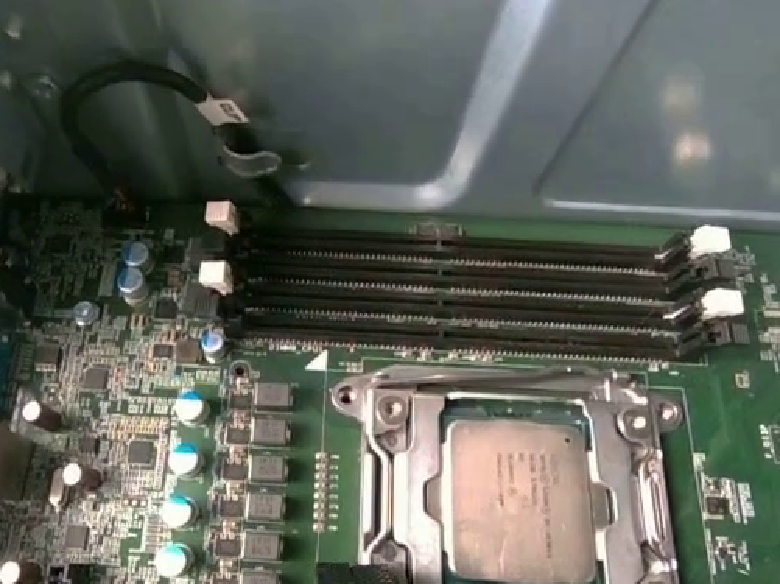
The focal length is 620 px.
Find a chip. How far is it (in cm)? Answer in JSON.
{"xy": [267, 466], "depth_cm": 16.9}
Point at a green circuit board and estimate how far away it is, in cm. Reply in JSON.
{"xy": [737, 453], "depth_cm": 17.6}
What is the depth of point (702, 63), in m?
0.14
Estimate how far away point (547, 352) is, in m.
0.19
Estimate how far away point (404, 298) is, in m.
0.19
